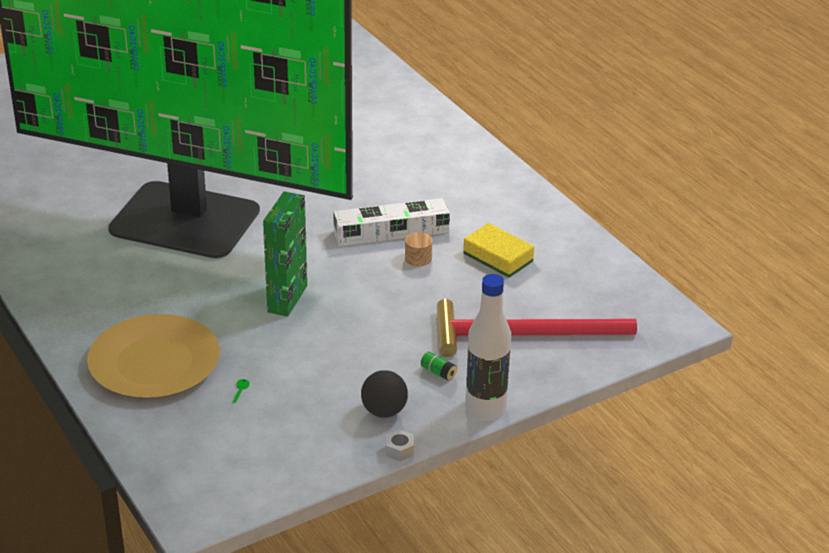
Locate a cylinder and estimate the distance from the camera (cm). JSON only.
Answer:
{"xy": [418, 249], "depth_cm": 258.6}

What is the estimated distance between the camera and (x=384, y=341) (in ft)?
8.032

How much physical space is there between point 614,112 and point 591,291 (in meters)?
1.817

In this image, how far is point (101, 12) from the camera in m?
2.502

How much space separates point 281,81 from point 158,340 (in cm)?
44.1

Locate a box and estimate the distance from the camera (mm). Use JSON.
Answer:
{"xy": [390, 221], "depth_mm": 2641}

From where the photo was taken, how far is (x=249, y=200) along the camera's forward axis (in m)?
2.736

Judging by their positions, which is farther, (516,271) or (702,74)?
(702,74)

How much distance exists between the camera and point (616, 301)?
2.541 metres

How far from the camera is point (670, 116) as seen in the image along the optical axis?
14.069 ft

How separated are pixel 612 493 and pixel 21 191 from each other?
1.266 m

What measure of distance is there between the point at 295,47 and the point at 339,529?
1031mm

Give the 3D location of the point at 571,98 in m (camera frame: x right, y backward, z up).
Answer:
(0.427, -4.356, 0.486)

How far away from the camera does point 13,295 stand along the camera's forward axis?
8.288 ft

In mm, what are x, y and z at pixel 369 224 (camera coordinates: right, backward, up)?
(-75, -2634, 86)

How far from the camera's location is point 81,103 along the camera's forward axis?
261.9cm

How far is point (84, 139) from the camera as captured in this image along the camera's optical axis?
2.662 m

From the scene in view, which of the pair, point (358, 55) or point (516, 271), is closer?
point (516, 271)

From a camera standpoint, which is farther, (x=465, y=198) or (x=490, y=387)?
(x=465, y=198)
